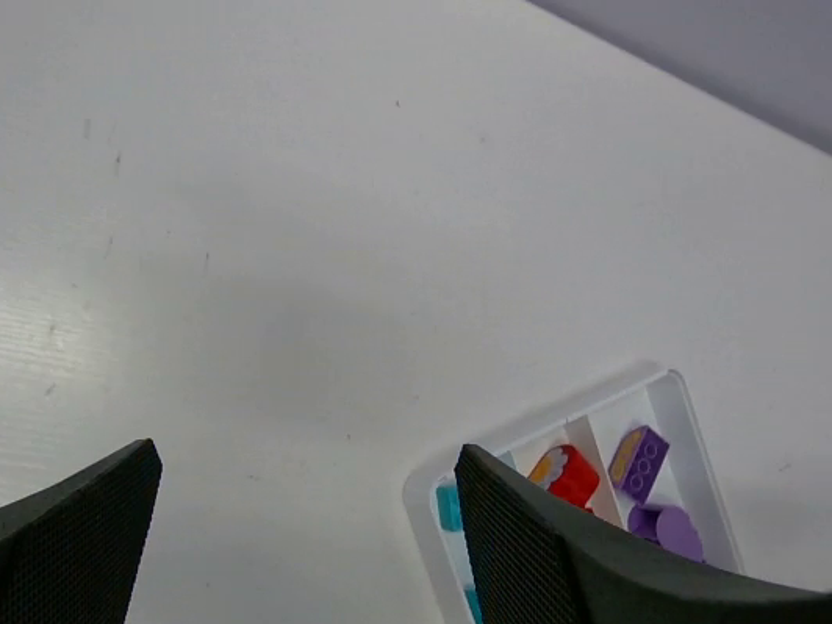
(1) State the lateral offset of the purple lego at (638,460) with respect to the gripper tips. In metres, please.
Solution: 0.263 right
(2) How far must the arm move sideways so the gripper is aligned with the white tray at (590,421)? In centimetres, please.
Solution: 22.7 right
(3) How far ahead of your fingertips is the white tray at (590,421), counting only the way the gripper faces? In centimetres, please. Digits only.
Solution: 22.7
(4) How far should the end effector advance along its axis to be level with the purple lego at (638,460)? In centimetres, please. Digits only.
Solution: 19.4
